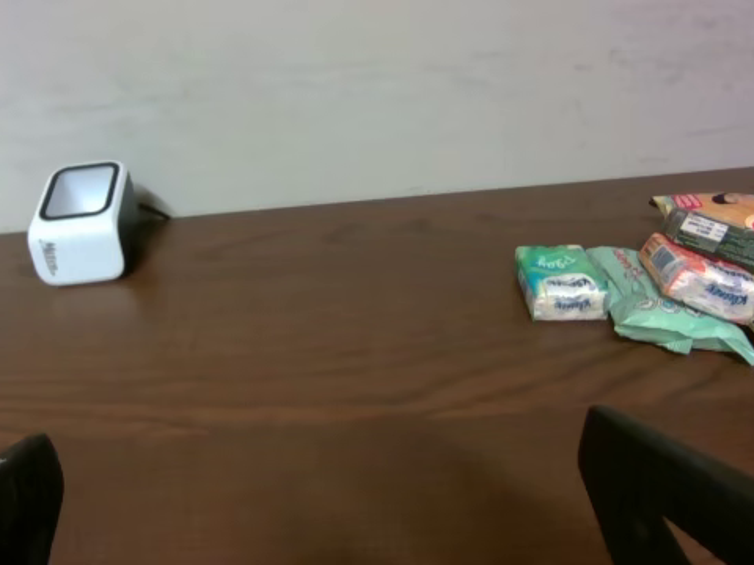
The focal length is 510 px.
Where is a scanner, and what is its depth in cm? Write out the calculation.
Pixel: (77, 223)
Endpoints: (42, 281), (130, 172)
Size in pixels = √((130 - 42)² + (281 - 172)²) = 140 px
Actual size ≈ 13.4 cm
Depth = focal length · actual size / size in pixels = 510 · 13.4 / 140 = 48.8 cm
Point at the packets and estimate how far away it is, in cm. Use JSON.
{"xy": [638, 283], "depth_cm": 37.0}
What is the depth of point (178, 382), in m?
0.37
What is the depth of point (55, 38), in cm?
49.7
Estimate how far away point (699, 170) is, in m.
0.57
